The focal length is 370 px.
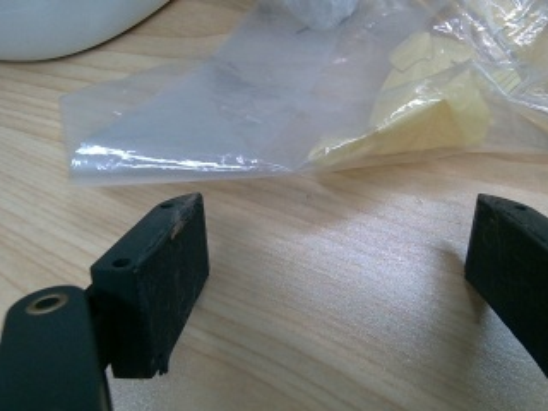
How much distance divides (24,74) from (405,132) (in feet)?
0.463

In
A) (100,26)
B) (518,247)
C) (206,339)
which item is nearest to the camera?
(518,247)

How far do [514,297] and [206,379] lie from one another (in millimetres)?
72

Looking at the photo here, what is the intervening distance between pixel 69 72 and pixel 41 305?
0.114m

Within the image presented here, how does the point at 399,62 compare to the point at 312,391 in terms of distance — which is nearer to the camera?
the point at 312,391

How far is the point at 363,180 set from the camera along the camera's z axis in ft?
0.378

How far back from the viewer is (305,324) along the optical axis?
0.096m

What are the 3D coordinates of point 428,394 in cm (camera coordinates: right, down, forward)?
(3.7, 4.5, 8.6)

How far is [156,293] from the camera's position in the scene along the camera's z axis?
68 millimetres

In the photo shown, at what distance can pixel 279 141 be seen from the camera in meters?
0.123

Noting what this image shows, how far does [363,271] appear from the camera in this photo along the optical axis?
10.2 cm

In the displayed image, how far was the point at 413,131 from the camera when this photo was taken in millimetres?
98

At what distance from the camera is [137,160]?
0.369 feet

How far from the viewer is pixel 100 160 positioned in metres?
0.114

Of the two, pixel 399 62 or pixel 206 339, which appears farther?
pixel 399 62

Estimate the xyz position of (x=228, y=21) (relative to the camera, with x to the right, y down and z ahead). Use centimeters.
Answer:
(-1.8, -7.6, 15.5)
